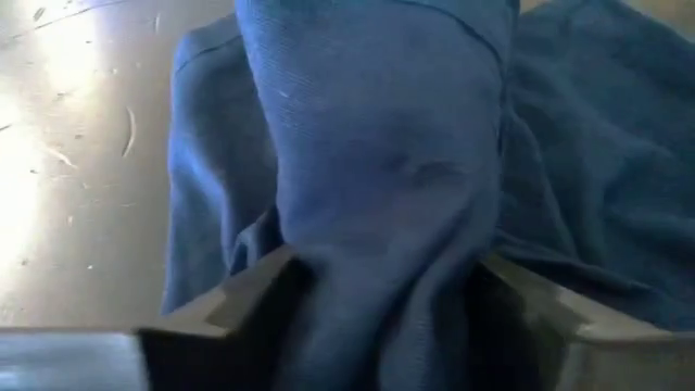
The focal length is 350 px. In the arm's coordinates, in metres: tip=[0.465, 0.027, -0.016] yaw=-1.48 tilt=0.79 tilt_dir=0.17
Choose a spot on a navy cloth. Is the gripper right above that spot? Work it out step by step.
Navy cloth: at (379, 163)
Spot straight below the gripper: (382, 260)
Error right in the picture ≈ 0.000 m
Error up in the picture ≈ 0.018 m
Picture right, in the arm's axes = (cos(yaw), sin(yaw)) = (cos(-1.48), sin(-1.48)) = (0.091, -0.996)
Picture up, in the arm's axes = (-sin(yaw), cos(yaw)) = (0.996, 0.091)
Move = error right × picture right + error up × picture up = 0.000 × (0.091, -0.996) + 0.018 × (0.996, 0.091) = (0.018, 0.002) m
New position = tip + move = (0.465, 0.027) + (0.018, 0.002) = (0.483, 0.029) m
Distance to move = √(0.018² + 0.002²) = 0.018 m
Lined up (within 0.02 m)? 0.018 < 0.02, so yes
